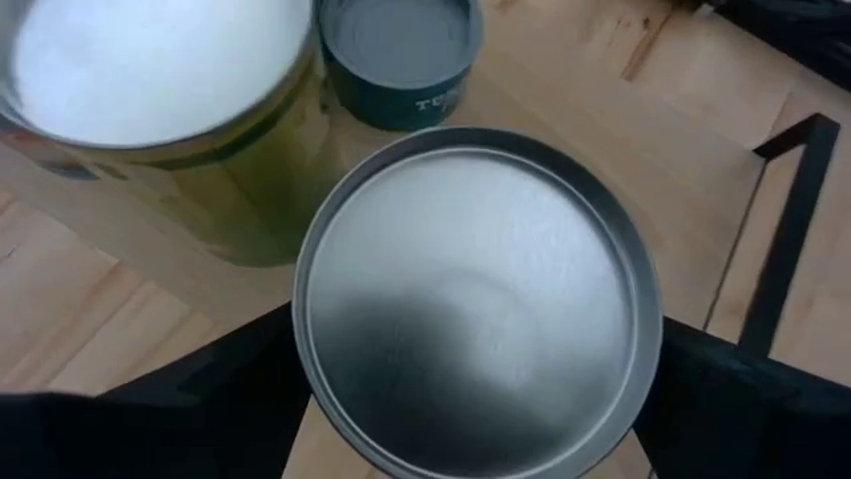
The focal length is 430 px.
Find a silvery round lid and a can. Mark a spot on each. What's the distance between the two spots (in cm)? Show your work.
Silvery round lid: at (476, 308), depth ≈ 8.5 cm
Can: at (237, 178), depth ≈ 10.0 cm
Gap across the image ≈ 6.1 cm
Depth gap = 10.0 − 8.5 = 1.5 cm
Straight-line distance = √(gap across the image² + depth gap²) = √(6.1² + 1.5²) = 6.3 cm
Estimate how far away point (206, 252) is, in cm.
17.1
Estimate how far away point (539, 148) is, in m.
0.091
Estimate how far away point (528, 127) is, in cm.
20.5
